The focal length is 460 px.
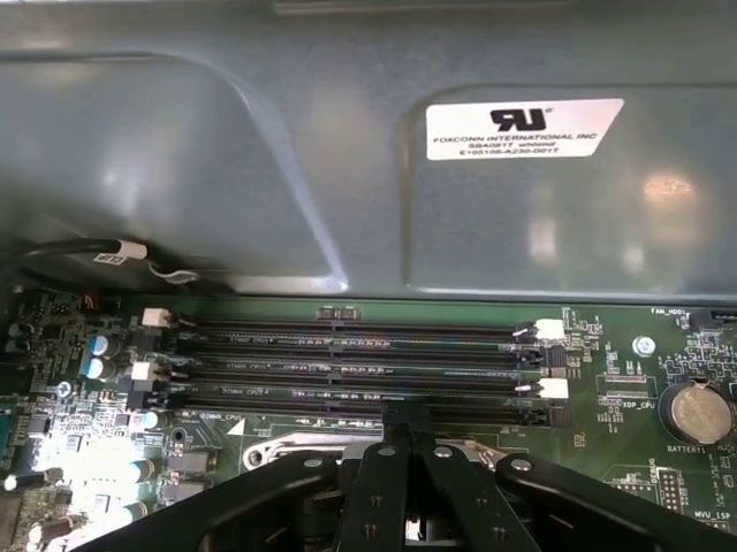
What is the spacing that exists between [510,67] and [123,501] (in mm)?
192

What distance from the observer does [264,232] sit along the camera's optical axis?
5.24 inches

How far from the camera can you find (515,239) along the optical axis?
123 millimetres

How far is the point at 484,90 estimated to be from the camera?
0.219 ft

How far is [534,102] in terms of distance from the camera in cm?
6.9

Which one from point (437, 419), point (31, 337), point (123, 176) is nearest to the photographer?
point (123, 176)

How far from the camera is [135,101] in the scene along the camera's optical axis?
77 millimetres

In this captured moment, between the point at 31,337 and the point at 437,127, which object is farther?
the point at 31,337

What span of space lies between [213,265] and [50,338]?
0.284 ft

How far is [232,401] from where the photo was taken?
0.578 feet

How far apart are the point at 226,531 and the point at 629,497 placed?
0.08 metres

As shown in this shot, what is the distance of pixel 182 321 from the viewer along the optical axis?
0.18 metres

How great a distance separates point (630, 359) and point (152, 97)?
0.577 ft

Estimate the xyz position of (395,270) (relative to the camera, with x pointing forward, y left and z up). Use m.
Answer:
(0.153, -0.009, 0.004)

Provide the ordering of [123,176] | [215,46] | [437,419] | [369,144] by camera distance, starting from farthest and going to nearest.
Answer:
[437,419], [123,176], [369,144], [215,46]

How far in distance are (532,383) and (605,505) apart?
72mm

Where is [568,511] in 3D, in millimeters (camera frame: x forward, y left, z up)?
(93, -41, -47)

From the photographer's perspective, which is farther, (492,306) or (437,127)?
(492,306)

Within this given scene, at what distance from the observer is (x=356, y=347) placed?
17.8cm

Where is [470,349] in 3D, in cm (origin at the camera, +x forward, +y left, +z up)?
(17.4, -3.9, -2.6)

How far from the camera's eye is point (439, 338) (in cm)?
17.6

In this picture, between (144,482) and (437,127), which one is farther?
(144,482)
